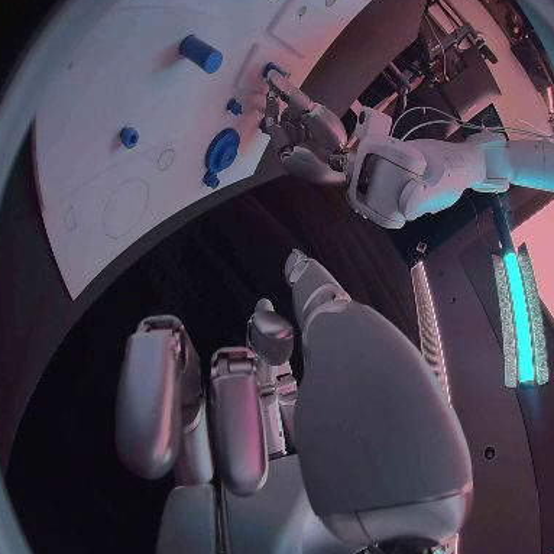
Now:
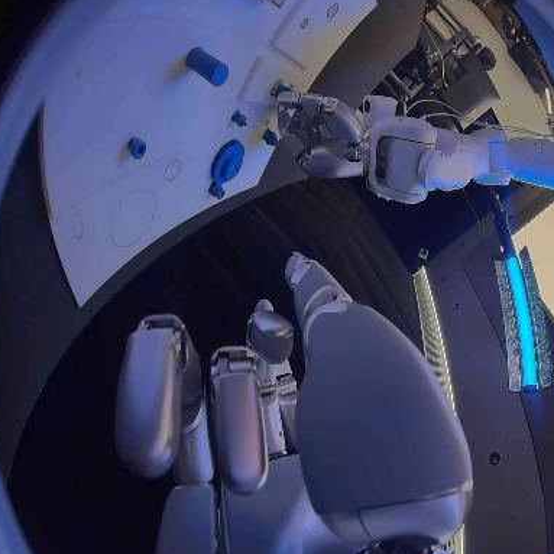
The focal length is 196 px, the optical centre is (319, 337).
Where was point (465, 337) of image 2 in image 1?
[461, 332]
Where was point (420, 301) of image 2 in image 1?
[417, 294]
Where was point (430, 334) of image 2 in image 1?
[427, 330]
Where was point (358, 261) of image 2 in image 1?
[355, 253]
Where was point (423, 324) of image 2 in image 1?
[420, 319]
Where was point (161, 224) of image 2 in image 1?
[154, 215]
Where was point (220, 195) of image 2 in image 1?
[214, 185]
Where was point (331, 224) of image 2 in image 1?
[329, 216]
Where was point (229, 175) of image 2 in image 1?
[224, 164]
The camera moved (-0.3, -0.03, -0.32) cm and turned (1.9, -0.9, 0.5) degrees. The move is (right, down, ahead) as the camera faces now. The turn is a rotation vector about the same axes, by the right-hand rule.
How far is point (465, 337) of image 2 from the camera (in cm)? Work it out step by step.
In image 1: (461, 332)
Lens distortion: too large to triangulate
Estimated depth ≈ 157.0 cm
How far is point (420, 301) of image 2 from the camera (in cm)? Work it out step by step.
In image 1: (417, 294)
Lens distortion: too large to triangulate
Estimated depth ≈ 251.0 cm
